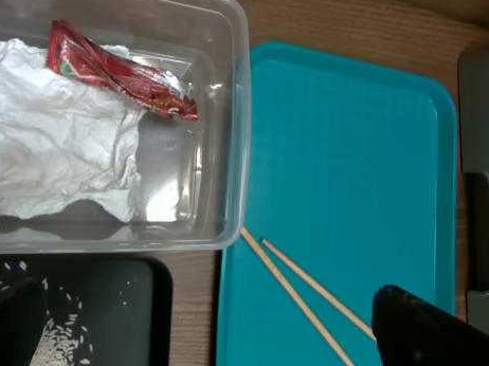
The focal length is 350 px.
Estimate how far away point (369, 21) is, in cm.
42.8
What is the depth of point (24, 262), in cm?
29.0
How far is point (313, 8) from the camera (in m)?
0.403
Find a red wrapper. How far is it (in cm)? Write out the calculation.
Position in the image: (78, 59)
Edge pixels: (50, 41), (197, 115)
Size in the image = sqrt((197 - 50)^2 + (115 - 41)^2) = 165 px
Real size ≈ 13.2 cm
Depth = focal length * real size / size in the image = 350 * 13.2 / 165 = 28.0 cm
